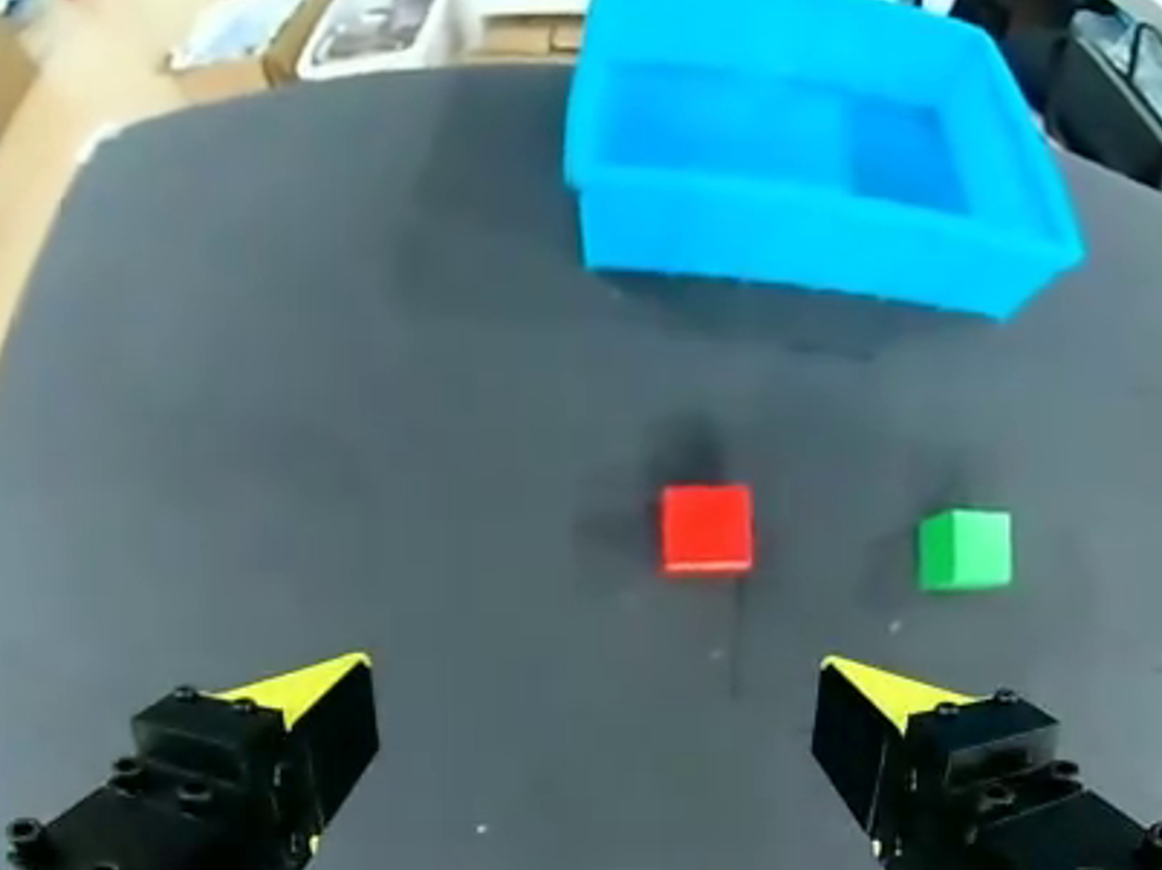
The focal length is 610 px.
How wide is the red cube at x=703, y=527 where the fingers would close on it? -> 0.033 m
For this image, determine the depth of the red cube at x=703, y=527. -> 0.211 m
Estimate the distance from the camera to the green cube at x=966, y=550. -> 0.206 m
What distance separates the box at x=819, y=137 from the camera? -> 0.295 m
